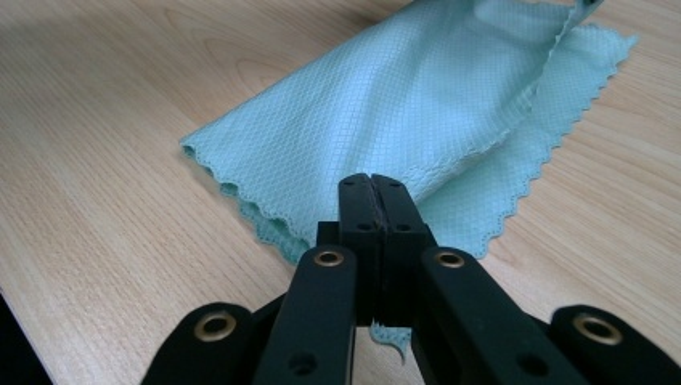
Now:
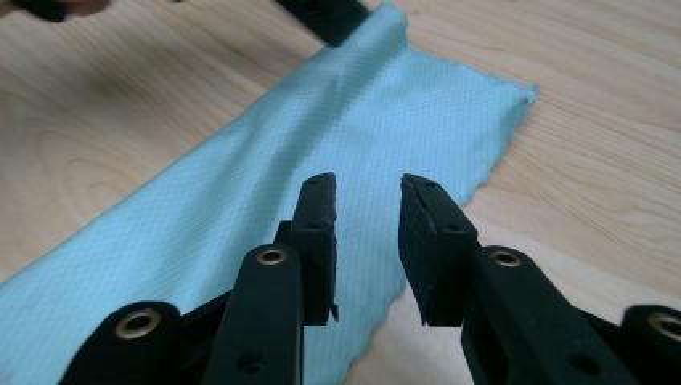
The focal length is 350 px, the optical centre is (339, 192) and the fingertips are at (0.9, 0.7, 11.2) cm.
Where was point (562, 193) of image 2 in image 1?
[666, 114]
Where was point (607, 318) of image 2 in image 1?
out of view
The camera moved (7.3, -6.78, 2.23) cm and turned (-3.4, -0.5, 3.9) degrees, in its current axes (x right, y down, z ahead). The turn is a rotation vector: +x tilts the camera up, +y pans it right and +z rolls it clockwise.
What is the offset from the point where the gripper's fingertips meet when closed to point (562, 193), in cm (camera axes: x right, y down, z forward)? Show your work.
Match in image 1: (666, 114)
Lens distortion: small
Without the rotation = (666, 114) rotated by (3.4, 0.5, -3.9) degrees = (671, 68)
Shift in y = 68 - 193 = -125 px
Pixels from centre = 68 - 192 = -124 px
Depth = (focal length · move down - pixels from centre · move ahead) / shift = (350 · (-6.78) - (-124) · 2.23) / (-125) = (-2373 - (-276.52)) / (-125) = -2096.48 / (-125) = 16.8 cm
Right of the camera = (x - centre x) · depth / focal length = (562 - 339) · 16.8 / 350 = 10.7 cm
Down from the camera = (y - centre y) · depth / focal length = (193 - 192) · 16.8 / 350 = 0.0 cm
Offset = (right, down, depth) - fingertips = (10.7, 0.0, 16.8) - (0.9, 0.7, 11.2) = (9.8, -0.7, 5.6) cm
If I closed now, would that point be between the fingertips? no
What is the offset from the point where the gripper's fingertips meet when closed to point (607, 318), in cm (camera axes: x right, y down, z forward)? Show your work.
Match in image 1: out of view, so can't triangulate
Depth by eye ≈ 13.5 cm
Right of the camera = (x - centre x) · depth / focal length = (607 - 339) · 13.5 / 350 = 10.3 cm
Down from the camera = (y - centre y) · depth / focal length = (318 - 192) · 13.5 / 350 = 4.9 cm
Offset = (right, down, depth) - fingertips = (10.3, 4.9, 13.5) - (0.9, 0.7, 11.2) = (9.4, 4.2, 2.3) cm
If I closed now, would that point be between the fingertips? no
